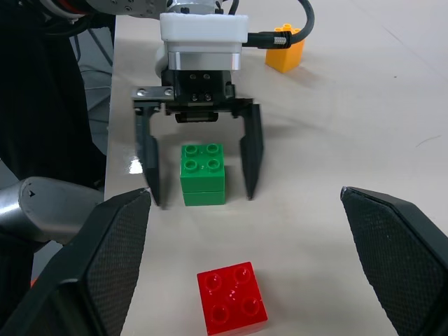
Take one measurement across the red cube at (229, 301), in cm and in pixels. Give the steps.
Actual size ≈ 2.9 cm
Opposite edges: (202, 308), (260, 294)
Size in the image = √((260 − 202)² + (308 − 294)²) = 60 px
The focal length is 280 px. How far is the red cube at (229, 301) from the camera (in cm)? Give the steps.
Distance from the camera = focal length × actual size ÷ size in the image = 280 × 2.9 ÷ 60 = 13.5 cm
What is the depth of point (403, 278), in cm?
6.9
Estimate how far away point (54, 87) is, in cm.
65.4
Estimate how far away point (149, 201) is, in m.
0.10
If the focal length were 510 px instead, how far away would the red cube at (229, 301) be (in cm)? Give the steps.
Distance from the camera = focal length × actual size ÷ size in the image = 510 × 2.9 ÷ 60 = 24.6 cm
